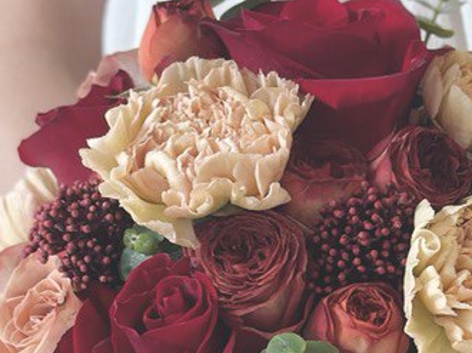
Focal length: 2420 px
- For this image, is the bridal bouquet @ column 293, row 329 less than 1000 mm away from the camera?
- yep
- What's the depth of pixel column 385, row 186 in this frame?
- 819 mm
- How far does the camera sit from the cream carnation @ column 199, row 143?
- 805 mm
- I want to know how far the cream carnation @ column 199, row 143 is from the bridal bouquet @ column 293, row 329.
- 69 mm
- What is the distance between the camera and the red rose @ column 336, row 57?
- 831 mm
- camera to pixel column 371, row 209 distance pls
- 811 mm
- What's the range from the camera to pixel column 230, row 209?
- 815 mm
